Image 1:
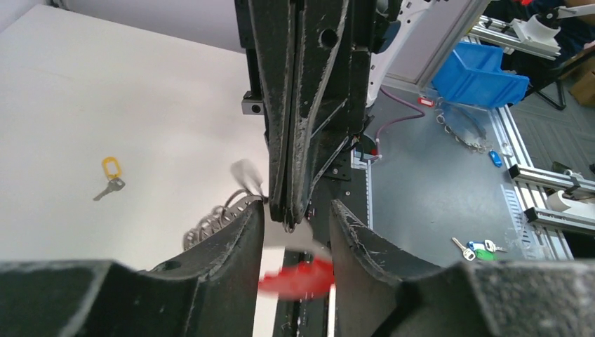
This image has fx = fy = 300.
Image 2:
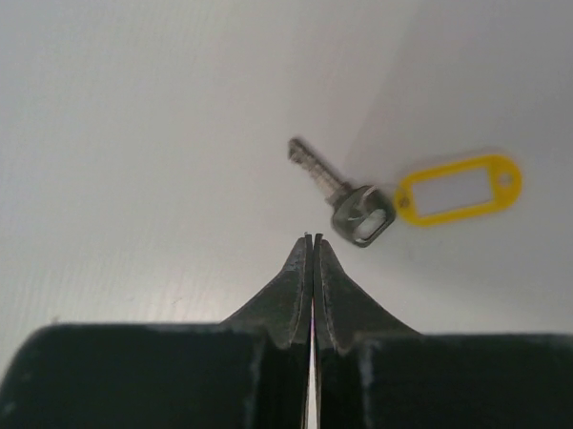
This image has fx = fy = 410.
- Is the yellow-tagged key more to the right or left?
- Right
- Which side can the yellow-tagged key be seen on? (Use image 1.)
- Left
